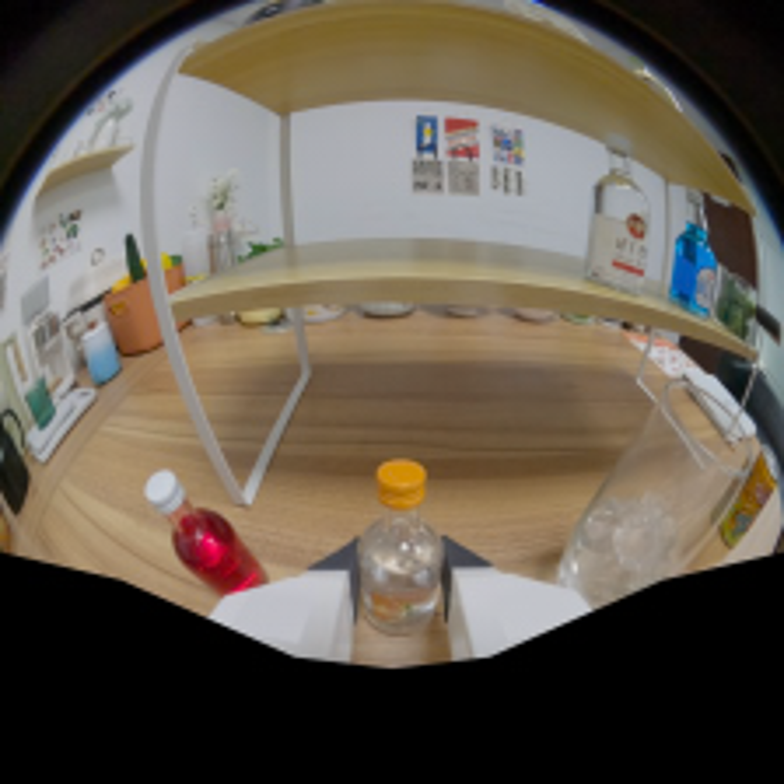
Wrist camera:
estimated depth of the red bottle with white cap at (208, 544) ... 0.110 meters
